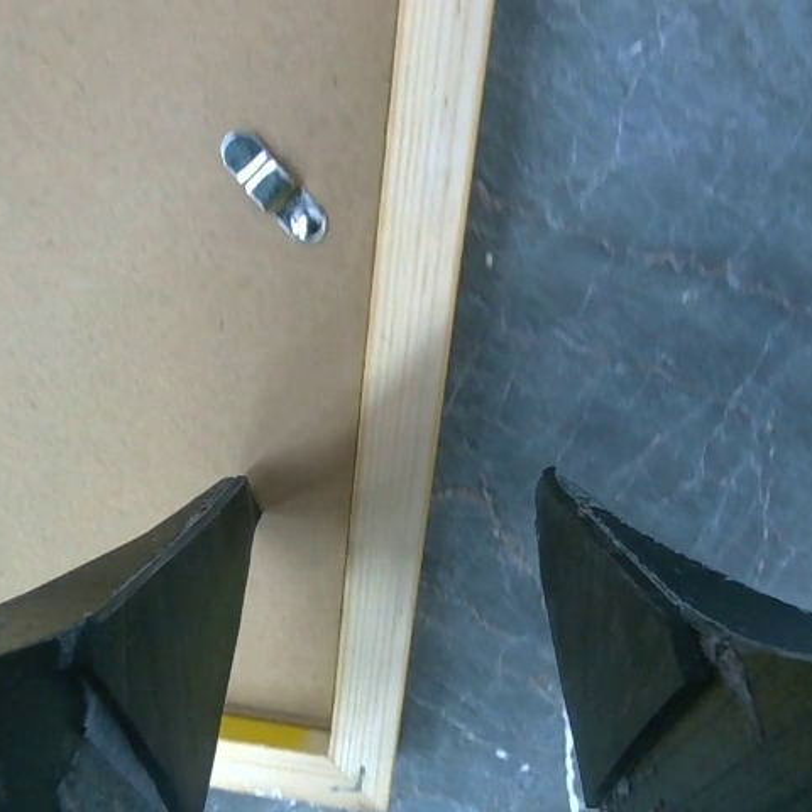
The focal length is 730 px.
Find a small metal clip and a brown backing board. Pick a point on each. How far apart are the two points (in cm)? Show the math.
Small metal clip: at (252, 164), depth ≈ 13.7 cm
Brown backing board: at (22, 339), depth ≈ 15.3 cm
Gap in the image plane ≈ 6.0 cm
Depth gap = 15.3 - 13.7 = 1.6 cm
Straight-line distance = sqrt(gap in the image plane^2 + depth gap^2) = sqrt(6.0^2 + 1.6^2) = 6.2 cm
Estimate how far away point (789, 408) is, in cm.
14.8
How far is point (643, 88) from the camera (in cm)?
13.3
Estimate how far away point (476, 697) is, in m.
0.177
